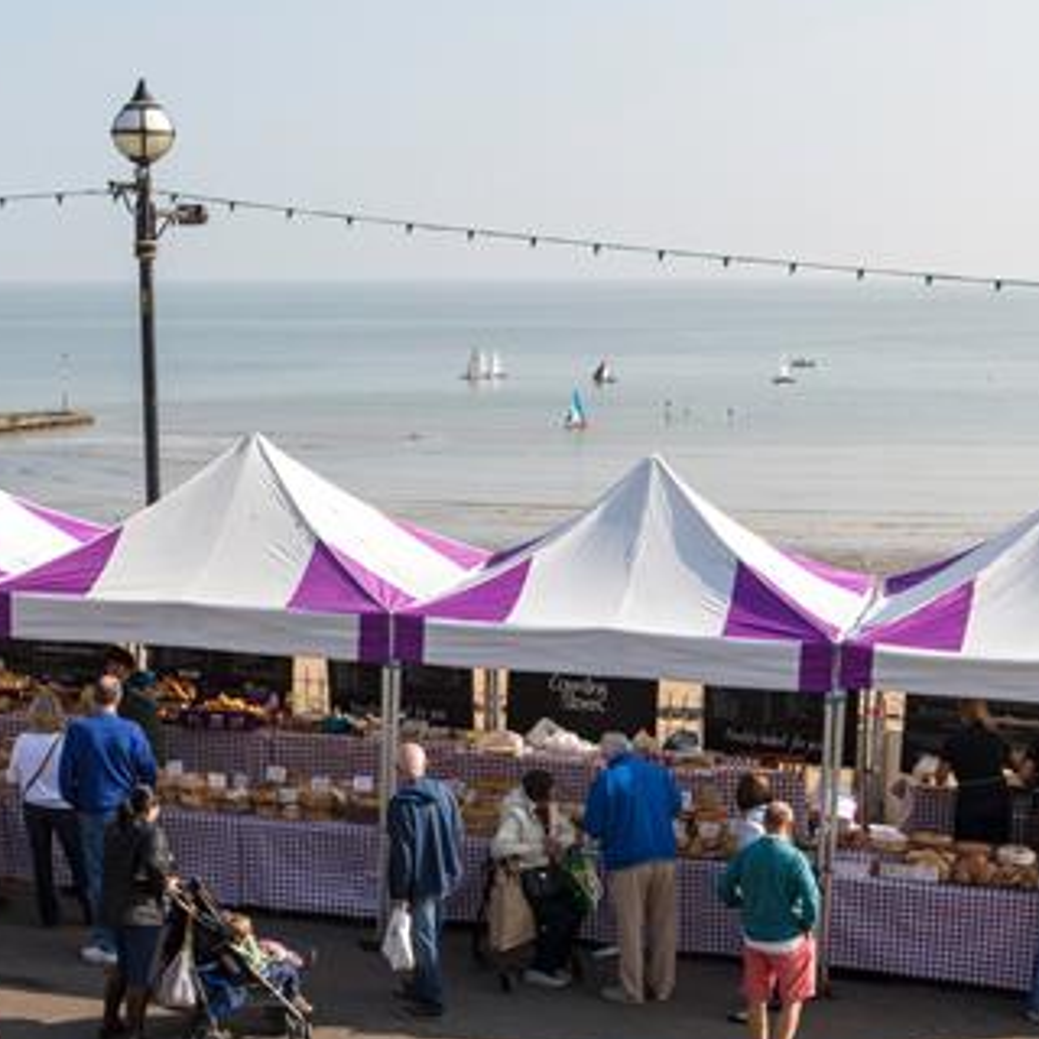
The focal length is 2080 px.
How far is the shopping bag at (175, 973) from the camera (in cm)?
982.0
